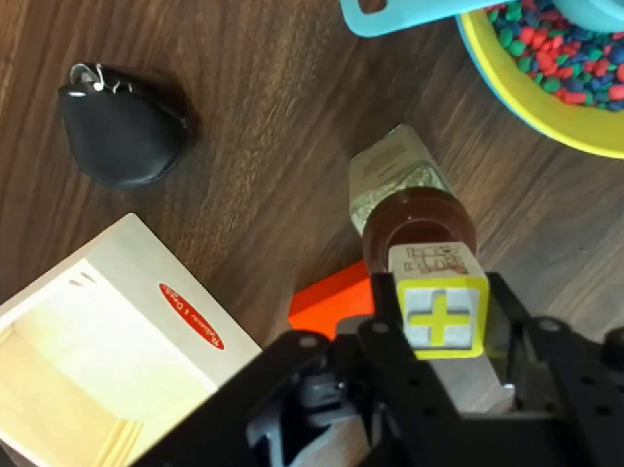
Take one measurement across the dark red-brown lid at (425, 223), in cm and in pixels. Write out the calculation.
Real size ≈ 4.2 cm
Edge pixels: (362, 238), (468, 214)
Size in the image = √((468 − 362)² + (238 − 214)²) = 109 px
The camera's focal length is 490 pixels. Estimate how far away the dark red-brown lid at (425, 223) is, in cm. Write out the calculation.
Depth = focal length × real size / size in the image = 490 × 4.2 / 109 = 18.9 cm
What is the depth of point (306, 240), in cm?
30.7
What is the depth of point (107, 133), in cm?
22.6
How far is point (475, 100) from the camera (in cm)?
26.9
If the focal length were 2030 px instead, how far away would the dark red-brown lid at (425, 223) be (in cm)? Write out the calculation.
Depth = focal length × real size / size in the image = 2030 × 4.2 / 109 = 78.2 cm
